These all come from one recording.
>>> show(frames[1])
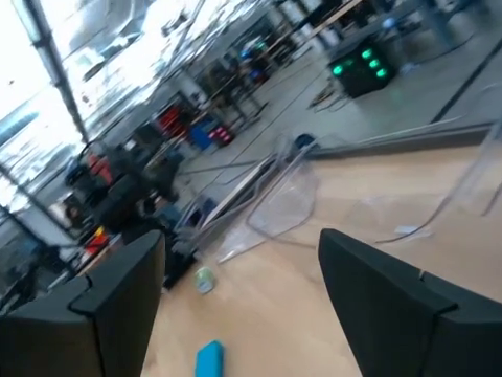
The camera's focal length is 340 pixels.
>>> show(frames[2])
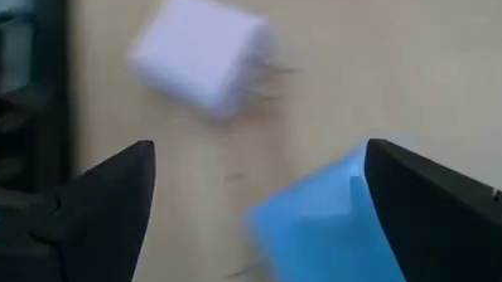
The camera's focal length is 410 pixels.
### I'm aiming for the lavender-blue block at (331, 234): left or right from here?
right

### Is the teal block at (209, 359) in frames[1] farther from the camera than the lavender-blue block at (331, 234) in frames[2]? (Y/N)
Y

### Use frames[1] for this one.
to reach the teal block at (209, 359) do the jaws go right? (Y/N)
N

